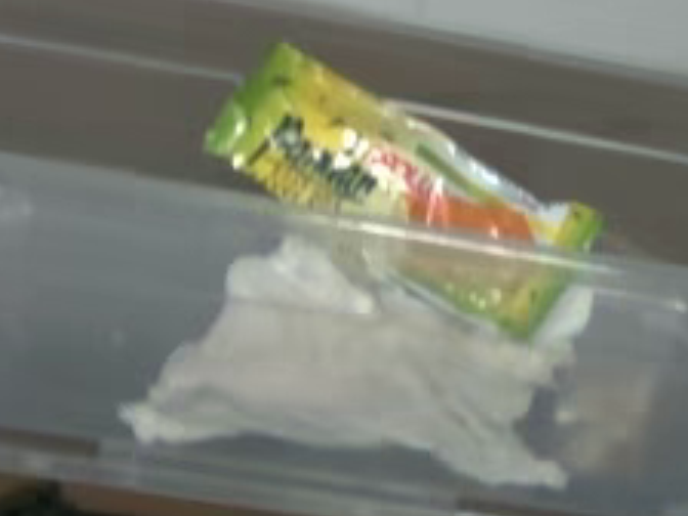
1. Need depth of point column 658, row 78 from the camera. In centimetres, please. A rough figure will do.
33
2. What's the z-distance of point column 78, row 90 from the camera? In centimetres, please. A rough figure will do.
38
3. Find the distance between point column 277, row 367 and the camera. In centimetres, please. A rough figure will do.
28
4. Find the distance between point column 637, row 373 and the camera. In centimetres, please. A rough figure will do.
26
